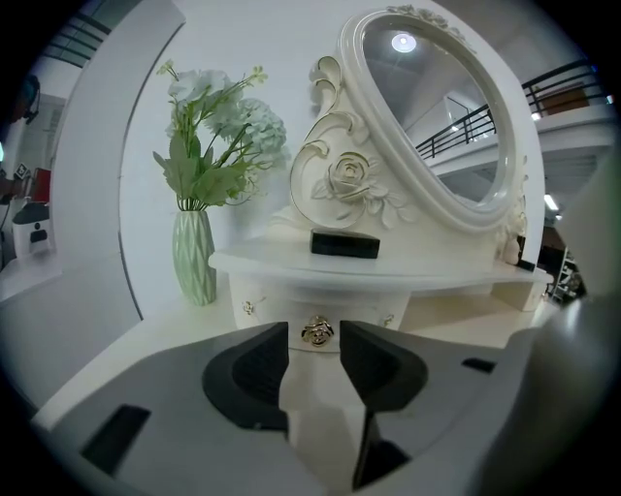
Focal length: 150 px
Q1. From this vantage point, how far off is the spot at pixel (232, 250)?
A1. The estimated depth of the spot at pixel (232, 250) from the camera is 11.7 centimeters.

Q2. From the camera, how far is the spot at pixel (409, 236)?
A2. The image puts the spot at pixel (409, 236) at a depth of 21.6 centimeters.

Q3. Looking at this photo, what's the depth of the spot at pixel (248, 231)?
A3. The depth at the spot at pixel (248, 231) is 26.5 centimeters.

Q4. Tell me the distance from the viewpoint to the spot at pixel (221, 242).
A4. The distance from the camera to the spot at pixel (221, 242) is 27.4 centimeters.

Q5. Camera distance of the spot at pixel (245, 263)?
A5. In camera coordinates, the spot at pixel (245, 263) has a depth of 9.6 centimeters.

Q6. From where this photo was taken, how far away is the spot at pixel (357, 294)?
A6. The distance from the camera to the spot at pixel (357, 294) comes out to 10.8 centimeters.

Q7. Calculate the distance from the spot at pixel (261, 285) to the spot at pixel (409, 236).
A7. The spot at pixel (409, 236) lies at a distance from the spot at pixel (261, 285) of about 23.4 centimeters.

Q8. Estimate the distance that separates the spot at pixel (357, 294) and the spot at pixel (221, 242).
A8. The straight-line distance between the spot at pixel (357, 294) and the spot at pixel (221, 242) is 28.1 centimeters.

